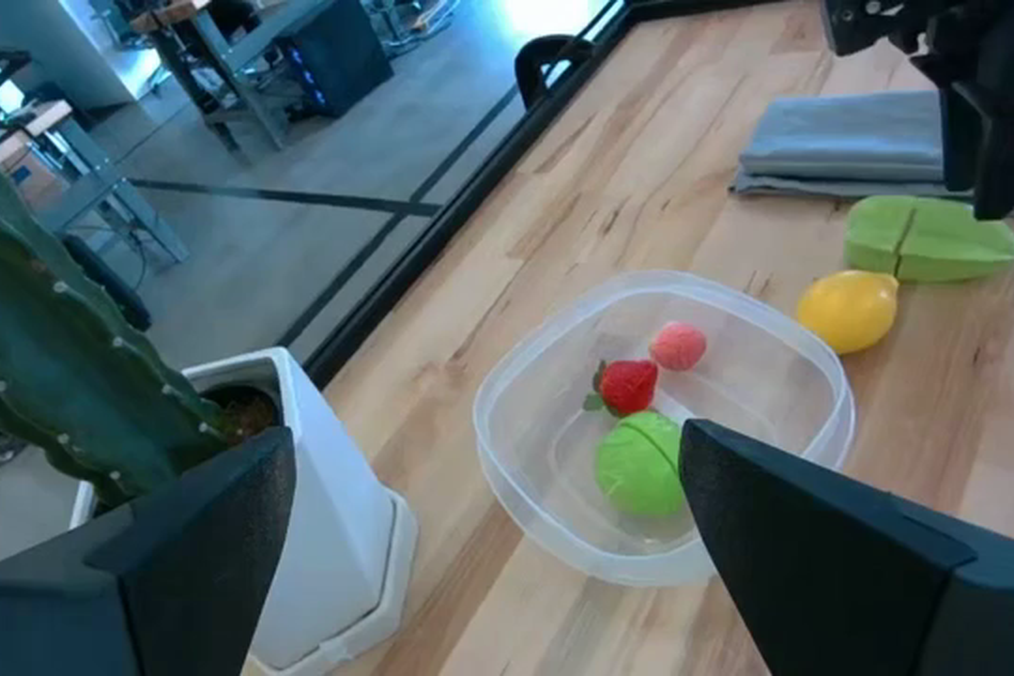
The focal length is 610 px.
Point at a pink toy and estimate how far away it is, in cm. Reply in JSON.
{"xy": [678, 344], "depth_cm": 36.6}
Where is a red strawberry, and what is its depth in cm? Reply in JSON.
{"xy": [624, 378], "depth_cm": 35.4}
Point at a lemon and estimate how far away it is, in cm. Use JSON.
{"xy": [849, 301], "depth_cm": 32.2}
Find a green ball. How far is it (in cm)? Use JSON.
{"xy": [641, 444], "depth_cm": 30.6}
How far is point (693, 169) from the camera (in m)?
0.507
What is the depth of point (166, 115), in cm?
512.1
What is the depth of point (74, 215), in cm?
261.5
